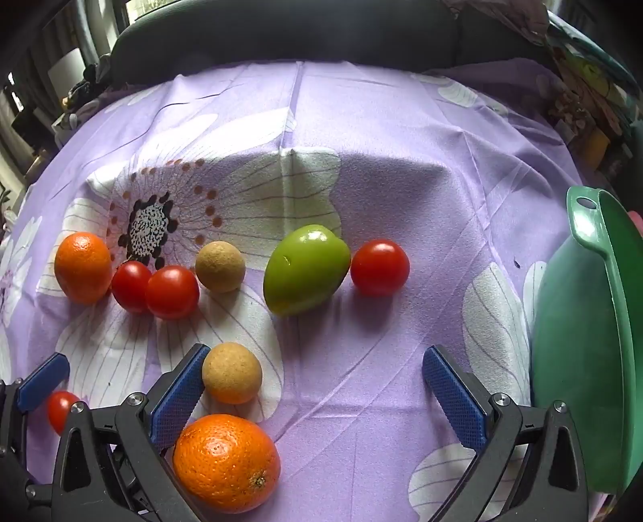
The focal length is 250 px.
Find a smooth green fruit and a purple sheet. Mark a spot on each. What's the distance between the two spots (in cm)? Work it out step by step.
Smooth green fruit: pixel (309, 265), depth ≈ 9.9 cm
Purple sheet: pixel (436, 166), depth ≈ 12.7 cm
Gap in the image plane ≈ 9.7 cm
Depth gap = 12.7 - 9.9 = 2.8 cm
Straight-line distance = √(gap in the image plane² + depth gap²) = √(9.7² + 2.8²) = 10.1 cm
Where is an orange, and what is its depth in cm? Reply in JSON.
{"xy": [226, 461], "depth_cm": 6.2}
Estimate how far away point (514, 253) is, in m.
0.136
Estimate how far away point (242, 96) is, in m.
0.206
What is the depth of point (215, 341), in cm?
11.3
